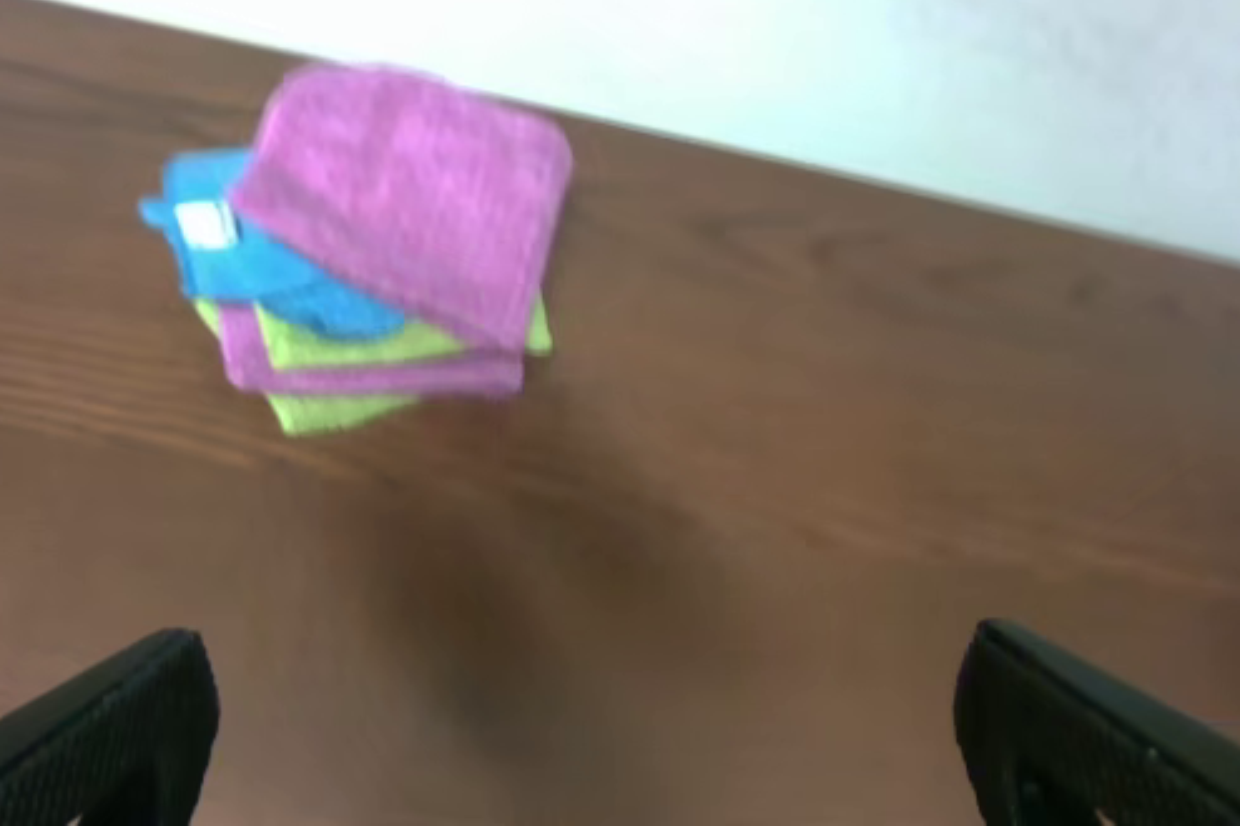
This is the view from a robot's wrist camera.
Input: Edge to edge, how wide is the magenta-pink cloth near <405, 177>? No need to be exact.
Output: 15 cm
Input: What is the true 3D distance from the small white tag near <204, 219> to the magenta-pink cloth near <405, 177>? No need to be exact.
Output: 11 cm
